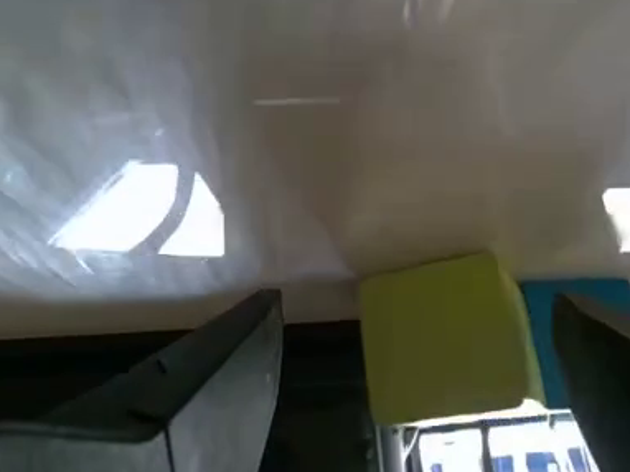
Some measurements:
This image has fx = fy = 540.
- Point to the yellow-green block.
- <449, 339>
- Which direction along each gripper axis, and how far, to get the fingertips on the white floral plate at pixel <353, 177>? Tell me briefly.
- I can't find the white floral plate in this picture.
